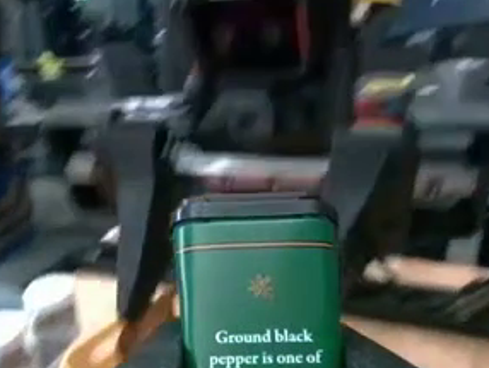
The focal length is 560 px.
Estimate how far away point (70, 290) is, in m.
0.527
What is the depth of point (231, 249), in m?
0.089
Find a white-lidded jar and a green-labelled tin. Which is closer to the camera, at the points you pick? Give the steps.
White-lidded jar: at (52, 290), depth ≈ 52.4 cm
Green-labelled tin: at (257, 254), depth ≈ 8.9 cm
Depths: 8.9 < 52.4
Closer: green-labelled tin
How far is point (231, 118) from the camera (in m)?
0.227
